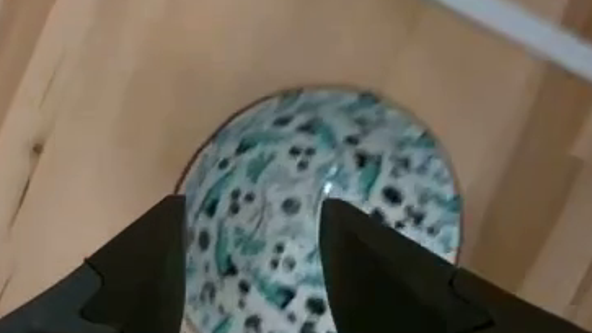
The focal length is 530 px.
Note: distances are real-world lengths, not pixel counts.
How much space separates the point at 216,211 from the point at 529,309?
190 mm

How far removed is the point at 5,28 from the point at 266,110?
122 millimetres

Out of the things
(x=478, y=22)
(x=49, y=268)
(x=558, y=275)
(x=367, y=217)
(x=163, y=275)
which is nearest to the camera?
(x=163, y=275)

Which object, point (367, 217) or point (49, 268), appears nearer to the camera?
point (367, 217)

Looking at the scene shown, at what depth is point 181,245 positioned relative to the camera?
8.6 cm

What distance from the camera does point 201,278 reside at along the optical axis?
250mm

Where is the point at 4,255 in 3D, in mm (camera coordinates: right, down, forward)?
(-136, 42, 231)

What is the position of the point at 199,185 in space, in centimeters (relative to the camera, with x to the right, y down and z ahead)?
(-4.6, 0.9, 24.5)

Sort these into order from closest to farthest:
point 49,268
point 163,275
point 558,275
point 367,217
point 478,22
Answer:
point 163,275 → point 367,217 → point 49,268 → point 478,22 → point 558,275

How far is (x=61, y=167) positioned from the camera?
0.753 ft

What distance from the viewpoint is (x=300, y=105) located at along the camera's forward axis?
0.818 ft

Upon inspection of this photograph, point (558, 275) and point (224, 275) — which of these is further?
point (558, 275)

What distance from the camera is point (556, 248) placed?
31.1 cm

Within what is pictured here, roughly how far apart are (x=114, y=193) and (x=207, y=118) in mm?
56

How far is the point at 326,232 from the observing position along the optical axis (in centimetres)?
10.5

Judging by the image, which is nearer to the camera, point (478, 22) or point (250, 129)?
point (250, 129)

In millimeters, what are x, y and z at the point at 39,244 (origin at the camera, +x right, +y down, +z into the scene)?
(-120, 37, 234)

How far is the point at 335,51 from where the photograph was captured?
25.4 cm

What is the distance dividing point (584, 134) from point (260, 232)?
7.08 inches

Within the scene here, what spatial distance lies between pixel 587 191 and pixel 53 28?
286 mm

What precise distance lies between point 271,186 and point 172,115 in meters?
0.058

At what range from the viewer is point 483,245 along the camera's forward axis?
299 mm

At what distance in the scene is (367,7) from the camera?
254 millimetres
